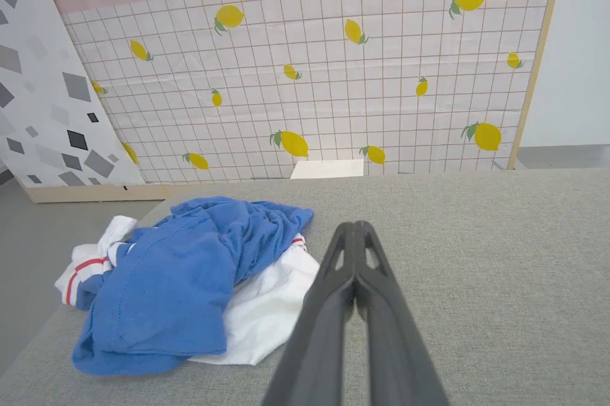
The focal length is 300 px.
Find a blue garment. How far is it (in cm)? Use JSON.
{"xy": [154, 324], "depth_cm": 20.7}
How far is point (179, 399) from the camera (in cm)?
20.7
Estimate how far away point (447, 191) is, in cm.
39.2
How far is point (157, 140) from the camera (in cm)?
95.9
